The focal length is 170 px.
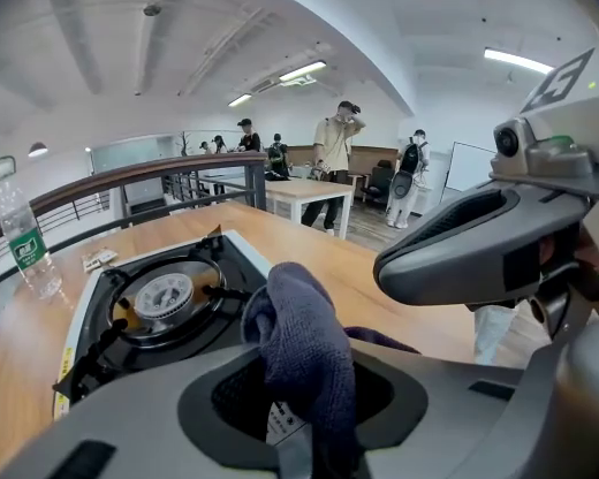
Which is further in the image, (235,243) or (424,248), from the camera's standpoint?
(235,243)

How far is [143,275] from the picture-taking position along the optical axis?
0.561 feet

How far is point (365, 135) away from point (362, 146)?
269mm

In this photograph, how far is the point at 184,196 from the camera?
2964 mm

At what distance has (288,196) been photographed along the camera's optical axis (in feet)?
3.76

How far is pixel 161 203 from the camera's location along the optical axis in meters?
3.95

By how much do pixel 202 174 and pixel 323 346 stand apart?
2.59m

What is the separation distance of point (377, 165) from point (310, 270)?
13.400 ft

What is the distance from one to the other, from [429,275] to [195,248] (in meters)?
0.26

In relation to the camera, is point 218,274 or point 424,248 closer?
point 424,248

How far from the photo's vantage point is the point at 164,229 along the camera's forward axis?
0.51 meters

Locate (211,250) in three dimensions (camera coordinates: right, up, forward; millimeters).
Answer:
(-126, -14, 232)

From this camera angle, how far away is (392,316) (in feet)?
0.78

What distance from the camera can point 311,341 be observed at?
6.4 cm

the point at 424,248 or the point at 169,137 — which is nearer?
the point at 424,248

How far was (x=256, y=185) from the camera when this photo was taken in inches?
41.92

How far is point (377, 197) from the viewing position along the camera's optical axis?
372.0 centimetres

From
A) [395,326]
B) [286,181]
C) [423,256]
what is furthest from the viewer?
[286,181]

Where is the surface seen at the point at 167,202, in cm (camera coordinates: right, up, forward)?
(-341.7, 104.0, 387.2)

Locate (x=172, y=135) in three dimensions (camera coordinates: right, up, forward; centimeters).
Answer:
(-358.1, 306.7, 395.4)

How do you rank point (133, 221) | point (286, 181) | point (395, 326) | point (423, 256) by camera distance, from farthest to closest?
point (286, 181) → point (133, 221) → point (395, 326) → point (423, 256)

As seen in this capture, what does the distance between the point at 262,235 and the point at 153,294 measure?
1.133ft

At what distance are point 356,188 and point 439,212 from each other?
14.028 feet
